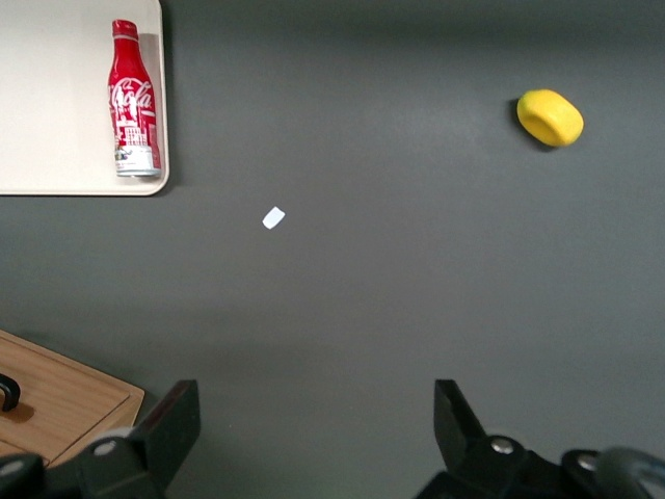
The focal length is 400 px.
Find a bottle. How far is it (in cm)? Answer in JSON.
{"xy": [130, 85], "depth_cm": 48.5}
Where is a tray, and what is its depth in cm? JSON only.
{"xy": [56, 44], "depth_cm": 52.2}
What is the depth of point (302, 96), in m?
0.524
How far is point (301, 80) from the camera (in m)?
0.522
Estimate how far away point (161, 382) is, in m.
0.580
